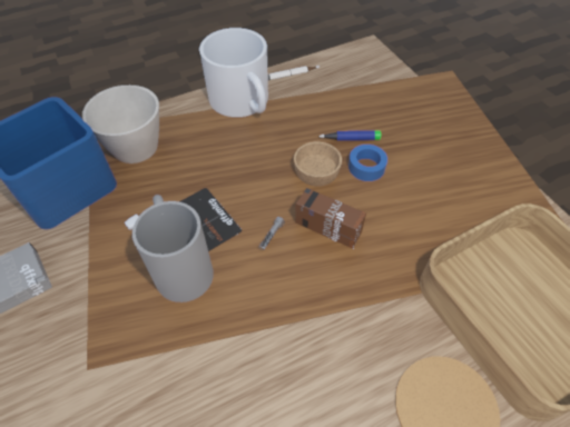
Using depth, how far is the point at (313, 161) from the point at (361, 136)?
Around 7.9cm
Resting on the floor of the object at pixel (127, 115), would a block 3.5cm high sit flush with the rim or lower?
Yep
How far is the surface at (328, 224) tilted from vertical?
Around 1 degree
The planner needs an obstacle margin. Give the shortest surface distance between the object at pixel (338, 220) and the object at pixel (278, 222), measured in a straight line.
Around 1.3cm
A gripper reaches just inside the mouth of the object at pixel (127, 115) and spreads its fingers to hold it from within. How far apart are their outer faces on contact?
Around 8.8cm
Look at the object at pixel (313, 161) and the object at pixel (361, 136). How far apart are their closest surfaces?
Around 2.6cm
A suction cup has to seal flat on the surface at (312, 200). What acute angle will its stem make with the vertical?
Around 0 degrees
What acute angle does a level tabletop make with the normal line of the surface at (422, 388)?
Around 90 degrees
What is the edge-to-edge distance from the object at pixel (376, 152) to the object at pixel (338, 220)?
Around 7.6cm
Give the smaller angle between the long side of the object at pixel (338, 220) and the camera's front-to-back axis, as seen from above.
Around 61 degrees
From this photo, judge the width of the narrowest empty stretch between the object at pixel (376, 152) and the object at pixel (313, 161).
Around 1.2cm
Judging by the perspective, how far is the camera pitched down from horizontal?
Around 54 degrees
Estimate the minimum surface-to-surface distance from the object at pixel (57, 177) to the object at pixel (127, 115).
Around 0.5cm
